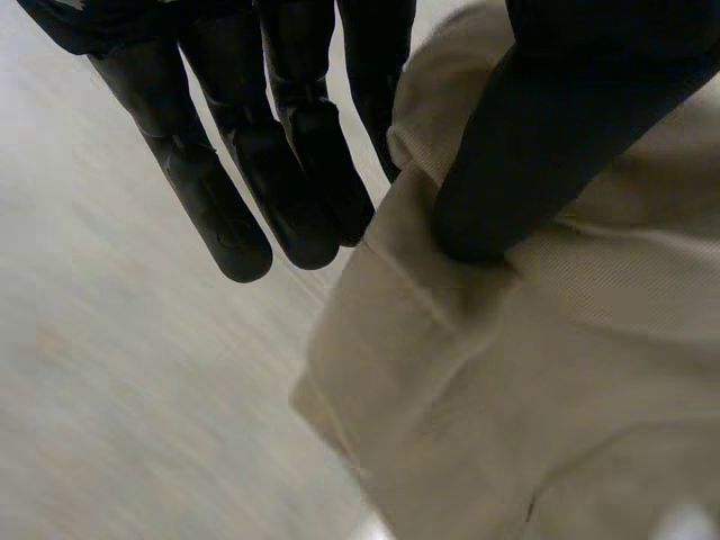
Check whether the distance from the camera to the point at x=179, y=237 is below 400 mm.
nope
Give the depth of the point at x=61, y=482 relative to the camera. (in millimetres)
433 mm
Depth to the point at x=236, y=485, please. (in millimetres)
483 mm
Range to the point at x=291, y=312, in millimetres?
547 mm
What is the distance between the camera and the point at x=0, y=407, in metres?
0.431 m
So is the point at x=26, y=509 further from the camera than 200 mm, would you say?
yep
